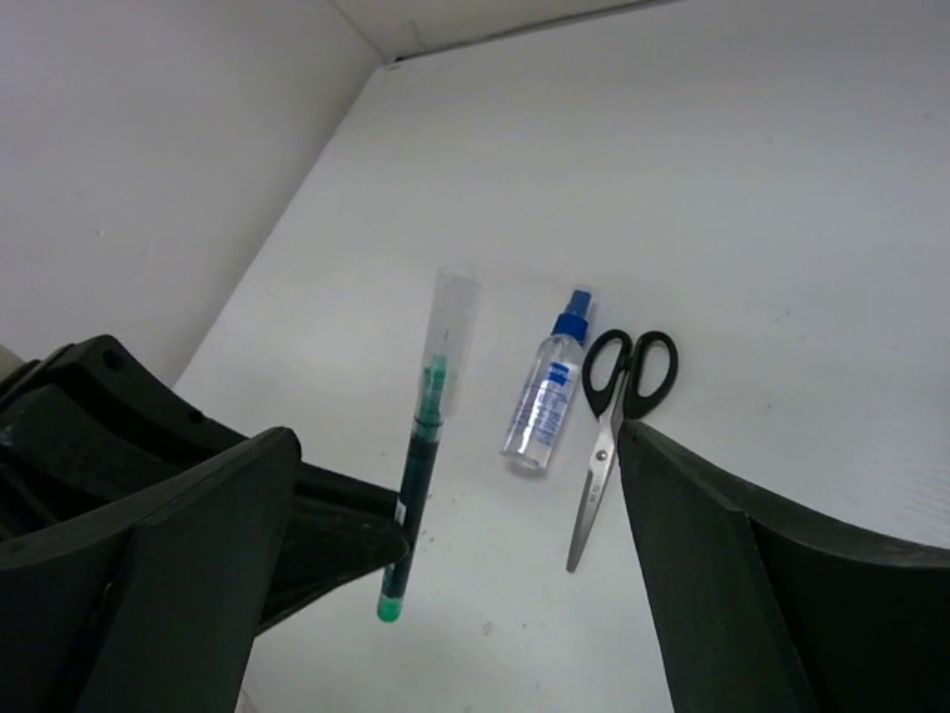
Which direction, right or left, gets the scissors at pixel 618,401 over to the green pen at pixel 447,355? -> Left
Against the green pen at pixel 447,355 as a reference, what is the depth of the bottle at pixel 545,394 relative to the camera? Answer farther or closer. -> Farther
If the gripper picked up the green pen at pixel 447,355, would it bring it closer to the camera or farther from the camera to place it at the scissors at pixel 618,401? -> Farther
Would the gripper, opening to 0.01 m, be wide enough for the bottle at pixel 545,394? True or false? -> False
